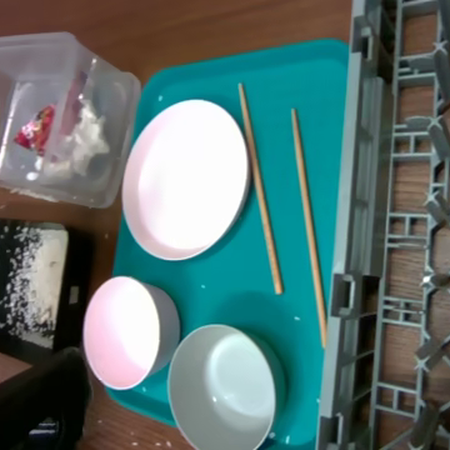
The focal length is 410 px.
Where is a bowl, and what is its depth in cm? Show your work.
Pixel: (131, 325)
Edges: (109, 387), (147, 285)
Span in the image = √((147 - 109)² + (387 - 285)²) = 109 px
True span ≈ 12.2 cm
Depth = focal length · true span / span in the image = 410 · 12.2 / 109 = 45.9 cm
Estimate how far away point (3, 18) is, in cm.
76.7
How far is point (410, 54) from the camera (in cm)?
37.0
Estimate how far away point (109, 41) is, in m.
0.597
